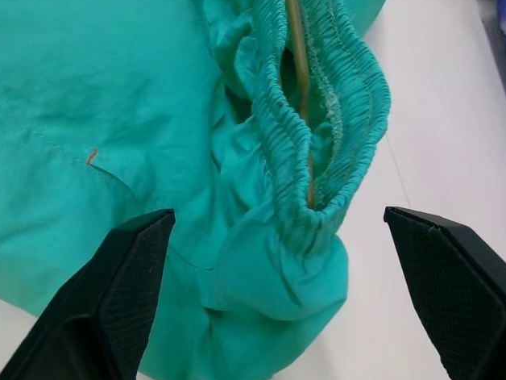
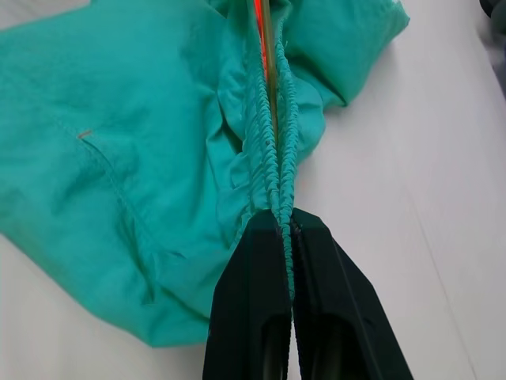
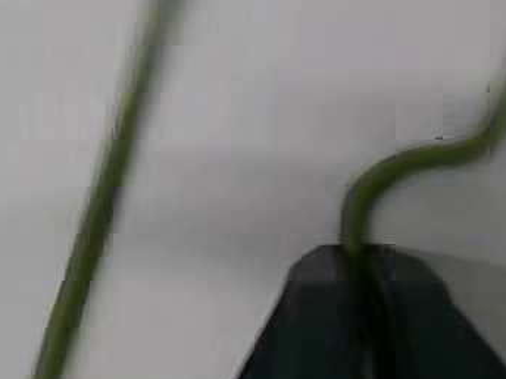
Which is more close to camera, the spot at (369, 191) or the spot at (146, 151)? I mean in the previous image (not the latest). The spot at (146, 151)
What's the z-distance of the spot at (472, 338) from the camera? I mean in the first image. 6.6 cm
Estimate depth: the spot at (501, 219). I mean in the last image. 9.5 cm
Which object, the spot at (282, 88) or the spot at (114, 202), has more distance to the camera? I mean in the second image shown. The spot at (114, 202)
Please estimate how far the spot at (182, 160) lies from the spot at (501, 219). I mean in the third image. 5.6 cm
